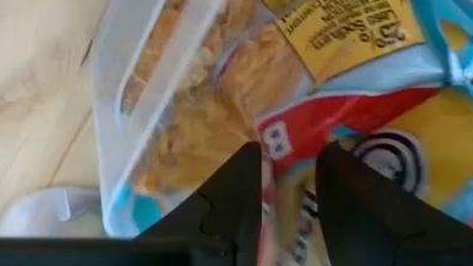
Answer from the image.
In this image, the depth of the blue-edged packet at (394, 164) is roughly 4 inches.
Measured against the claw, the blue-edged packet at (394, 164) lies right.
